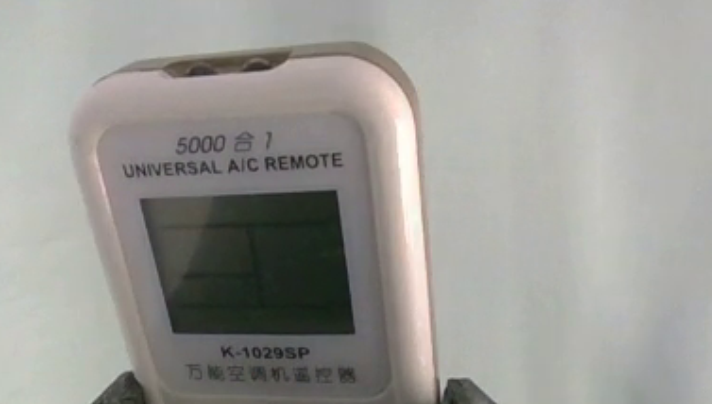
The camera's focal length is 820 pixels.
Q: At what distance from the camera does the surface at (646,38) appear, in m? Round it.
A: 0.55 m
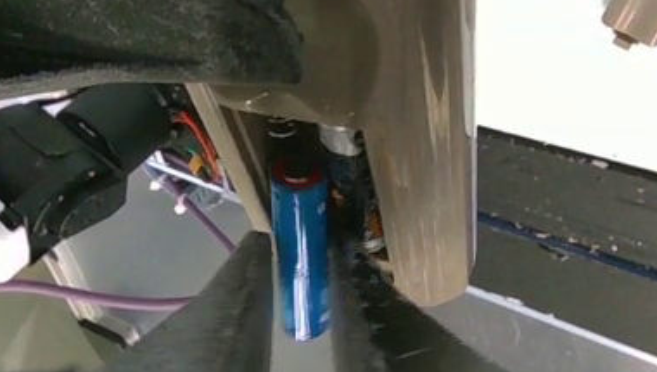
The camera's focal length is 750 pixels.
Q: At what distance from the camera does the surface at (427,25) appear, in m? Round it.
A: 0.09 m
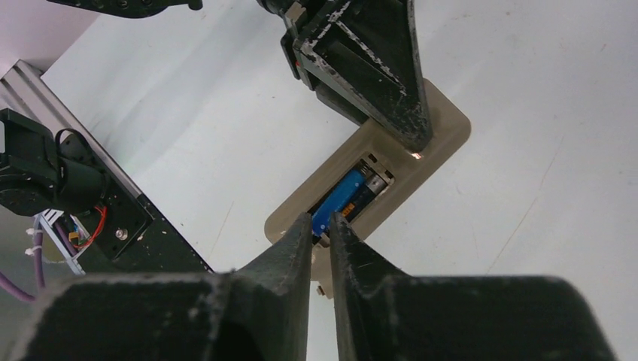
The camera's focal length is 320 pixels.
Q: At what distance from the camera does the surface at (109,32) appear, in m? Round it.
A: 0.51 m
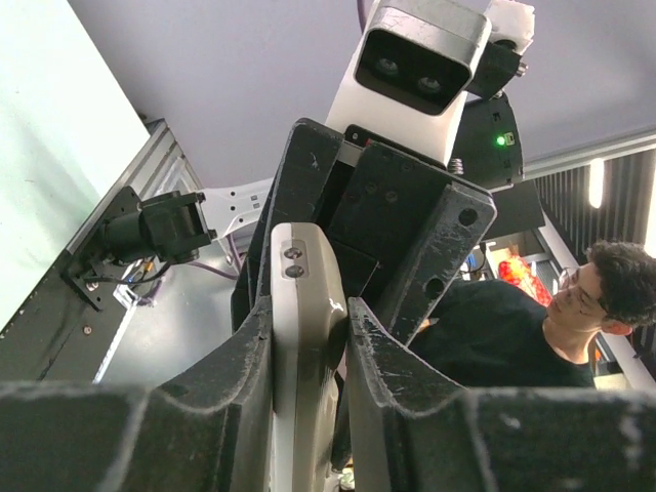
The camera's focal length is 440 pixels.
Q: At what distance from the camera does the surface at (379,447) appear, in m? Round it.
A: 0.07 m
